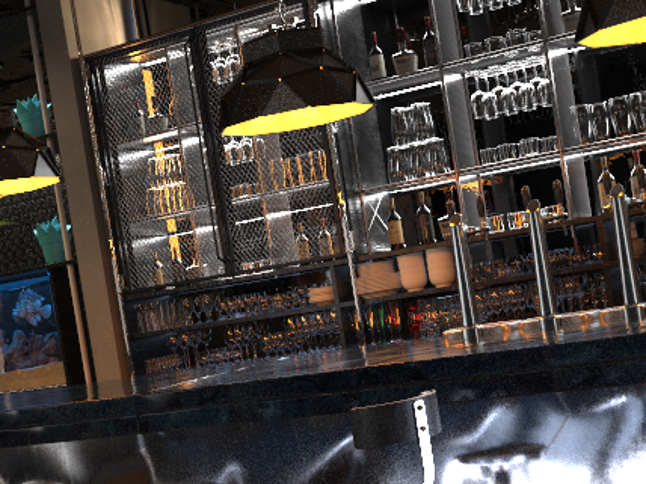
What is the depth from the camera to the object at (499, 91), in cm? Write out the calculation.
Opposite edges: (493, 71), (504, 115)
Real size across the view ≈ 24.2 cm
Size in pixels = sqrt((504 - 493)^2 + (115 - 71)^2) = 45 px
Focal length ≈ 1340 px
Distance from the camera = focal length * real size / size in pixels = 1340 * 24.2 / 45 = 720.6 cm
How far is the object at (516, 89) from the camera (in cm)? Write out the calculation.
Opposite edges: (514, 68), (519, 112)
Real size across the view ≈ 23.3 cm
Size in pixels = sqrt((519 - 514)^2 + (112 - 68)^2) = 44 px
Distance from the camera = focal length * real size / size in pixels = 1340 * 23.3 / 44 = 709.6 cm
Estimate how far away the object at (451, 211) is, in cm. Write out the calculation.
Opposite edges: (449, 190), (446, 239)
Real size across the view ≈ 27.4 cm
Size in pixels = sqrt((449 - 446)^2 + (239 - 190)^2) = 49 px
Distance from the camera = focal length * real size / size in pixels = 1340 * 27.4 / 49 = 749.3 cm
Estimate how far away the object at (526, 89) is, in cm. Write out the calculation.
Opposite edges: (522, 67), (527, 111)
Real size across the view ≈ 23.9 cm
Size in pixels = sqrt((527 - 522)^2 + (111 - 67)^2) = 44 px
Distance from the camera = focal length * real size / size in pixels = 1340 * 23.9 / 44 = 727.9 cm
